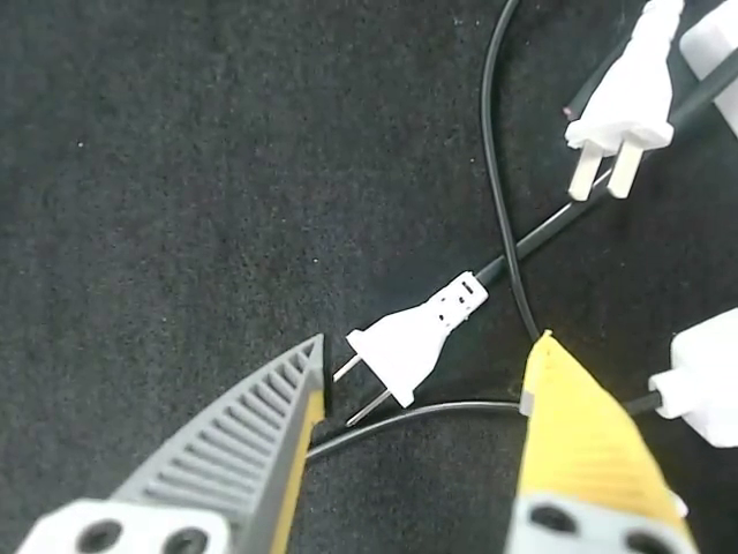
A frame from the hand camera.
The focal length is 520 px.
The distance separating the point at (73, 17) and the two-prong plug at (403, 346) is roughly 5 in.
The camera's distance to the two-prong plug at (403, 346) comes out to 5 in.
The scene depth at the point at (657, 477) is 4 in.
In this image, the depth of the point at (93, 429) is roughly 6 in.
